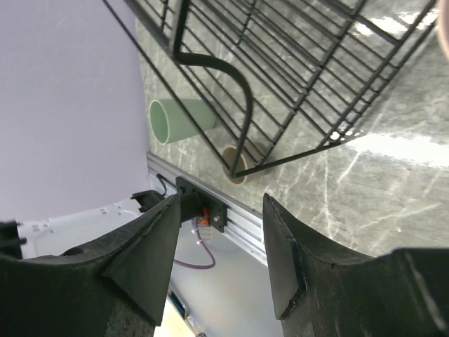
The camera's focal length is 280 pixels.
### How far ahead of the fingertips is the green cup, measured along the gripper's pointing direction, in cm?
approx. 25.5 cm

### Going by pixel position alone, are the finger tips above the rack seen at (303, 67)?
no

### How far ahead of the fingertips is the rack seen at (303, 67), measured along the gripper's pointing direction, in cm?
approx. 23.8 cm

